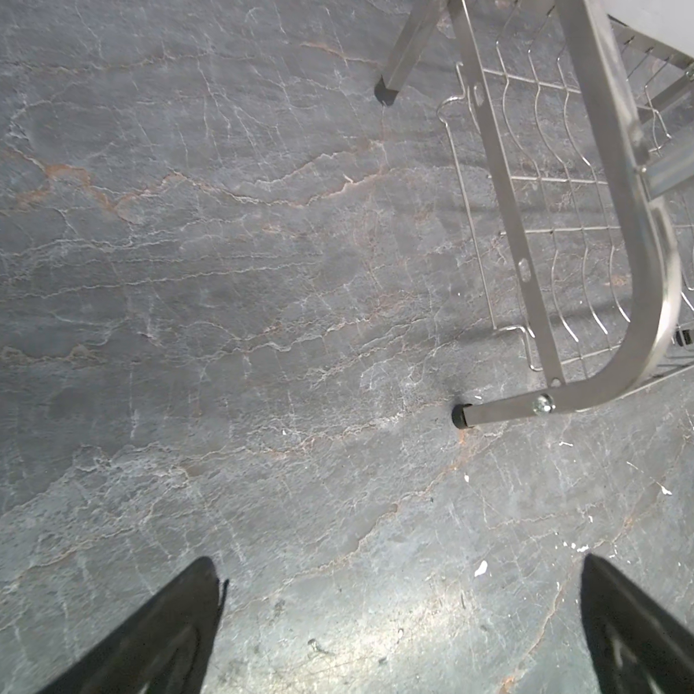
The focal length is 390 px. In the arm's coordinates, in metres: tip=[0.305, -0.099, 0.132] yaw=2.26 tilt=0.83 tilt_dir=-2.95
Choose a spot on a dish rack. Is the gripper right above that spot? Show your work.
Dish rack: pixel (616, 172)
Spot straight below the gripper: (286, 512)
Offset right in the picture ≈ 0.082 m
Offset up in the picture ≈ 0.122 m
Picture right, in the arm's axes = (cos(yaw), sin(yaw)) = (cos(2.26), sin(2.26)) = (-0.636, 0.772)
Picture up, in the arm's axes = (-sin(yaw), cos(yaw)) = (-0.772, -0.636)
Move = offset right · picture right + offset up · picture up = 0.082 · (-0.636, 0.772) + 0.122 · (-0.772, -0.636) = (-0.146, -0.014) m
Target = tip + move = (0.305, -0.099) + (-0.146, -0.014) = (0.159, -0.113) m
Length of the move = √((-0.146)² + (-0.014)²) = 0.147 m
Lined up (within 0.02 m)? 0.147 ≥ 0.02, so no
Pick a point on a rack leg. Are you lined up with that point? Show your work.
Rack leg: pixel (419, 27)
Spot straight below the gripper: (286, 512)
Offset right in the picture ≈ 0.051 m
Offset up in the picture ≈ 0.264 m
Picture right, in the arm's axes = (cos(yaw), sin(yaw)) = (cos(2.26), sin(2.26)) = (-0.636, 0.772)
Picture up, in the arm's axes = (-sin(yaw), cos(yaw)) = (-0.772, -0.636)
Move = offset right · picture right + offset up · picture up = 0.051 · (-0.636, 0.772) + 0.264 · (-0.772, -0.636) = (-0.236, -0.129) m
Target = tip + move = (0.305, -0.099) + (-0.236, -0.129) = (0.069, -0.228) m
Length of the move = √((-0.236)² + (-0.129)²) = 0.269 m
Lined up (within 0.02 m)? 0.269 ≥ 0.02, so no
